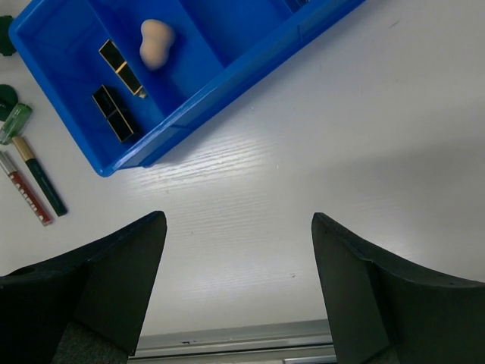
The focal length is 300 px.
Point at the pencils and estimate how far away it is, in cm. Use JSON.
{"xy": [42, 179], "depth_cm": 42.4}
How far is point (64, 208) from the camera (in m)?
0.428
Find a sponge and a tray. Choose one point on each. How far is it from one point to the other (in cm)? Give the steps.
Sponge: pixel (157, 42), depth ≈ 33.5 cm
Tray: pixel (227, 68), depth ≈ 27.3 cm
Offset across the image ≈ 10.0 cm
Depth offset = 33.5 - 27.3 = 6.2 cm
Total distance = √(offset across the image² + depth offset²) = √(10.0² + 6.2²) = 11.8 cm
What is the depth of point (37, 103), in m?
0.421
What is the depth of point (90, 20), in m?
0.360
